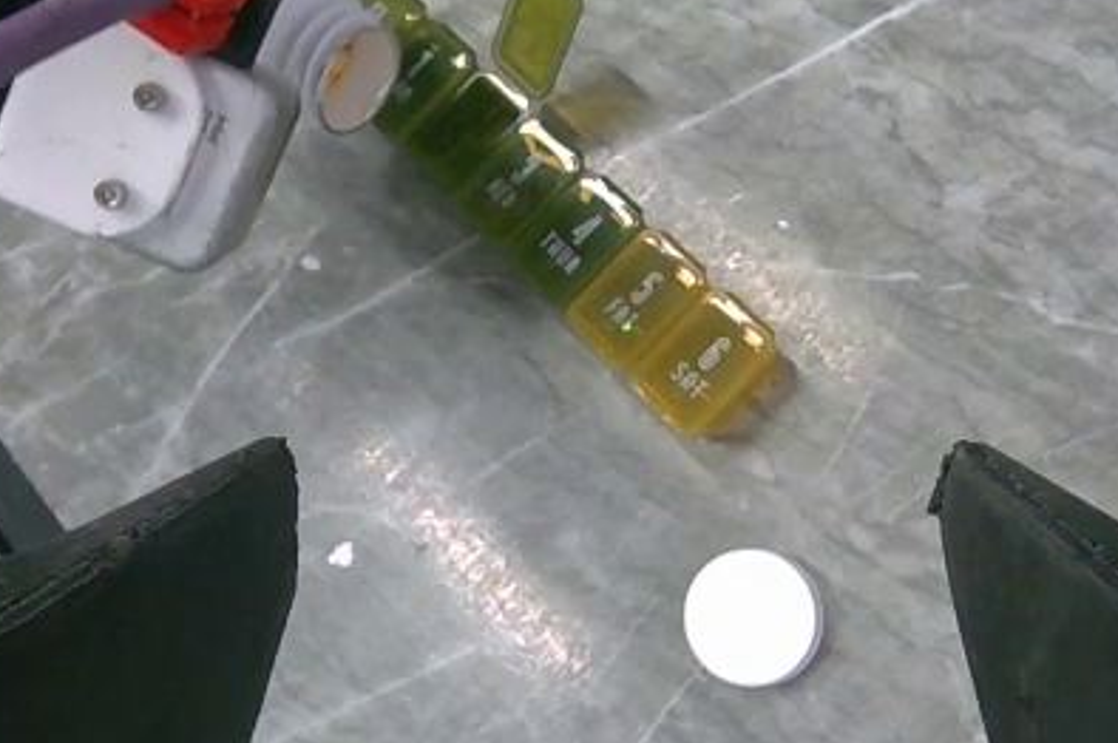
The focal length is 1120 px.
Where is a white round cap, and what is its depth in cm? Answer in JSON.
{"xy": [756, 605], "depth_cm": 32.2}
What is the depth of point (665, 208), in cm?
37.2
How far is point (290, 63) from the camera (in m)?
0.309
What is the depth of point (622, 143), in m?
0.382
